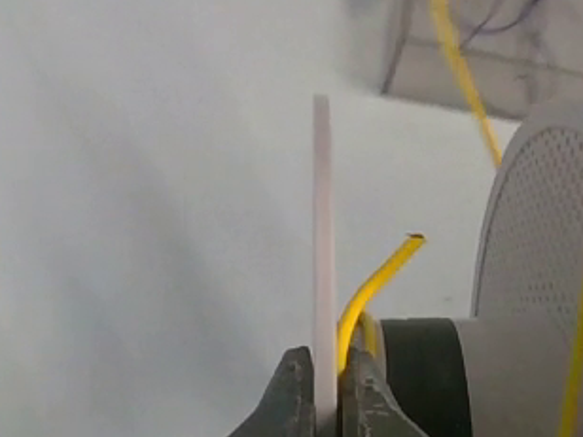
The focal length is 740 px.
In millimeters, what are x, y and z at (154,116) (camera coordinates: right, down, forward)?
(-88, -65, 491)

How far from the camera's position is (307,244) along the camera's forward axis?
45.9cm

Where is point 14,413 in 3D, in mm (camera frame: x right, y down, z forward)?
(-147, 104, 396)

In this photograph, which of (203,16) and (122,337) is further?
(203,16)

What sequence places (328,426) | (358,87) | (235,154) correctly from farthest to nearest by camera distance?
(358,87)
(235,154)
(328,426)

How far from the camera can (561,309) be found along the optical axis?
188 millimetres

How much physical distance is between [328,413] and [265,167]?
0.382 metres

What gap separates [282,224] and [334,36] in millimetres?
156

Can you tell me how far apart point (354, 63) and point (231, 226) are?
0.156 metres

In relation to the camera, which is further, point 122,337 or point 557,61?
point 557,61

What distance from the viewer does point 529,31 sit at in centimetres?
56.0

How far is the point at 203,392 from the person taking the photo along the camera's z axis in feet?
1.348

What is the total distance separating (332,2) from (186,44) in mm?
113

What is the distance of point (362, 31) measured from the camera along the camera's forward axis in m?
0.544

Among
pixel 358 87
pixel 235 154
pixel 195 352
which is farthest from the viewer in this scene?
pixel 358 87

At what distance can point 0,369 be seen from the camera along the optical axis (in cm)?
40.6

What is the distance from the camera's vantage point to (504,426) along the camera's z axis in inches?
6.87

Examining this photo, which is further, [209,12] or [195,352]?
[209,12]

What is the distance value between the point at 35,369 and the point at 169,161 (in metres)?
0.151

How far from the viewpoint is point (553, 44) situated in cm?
55.7

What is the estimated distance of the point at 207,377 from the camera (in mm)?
415

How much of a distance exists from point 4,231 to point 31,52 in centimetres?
13.2

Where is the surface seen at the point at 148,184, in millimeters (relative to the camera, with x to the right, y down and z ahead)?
(-88, -20, 468)
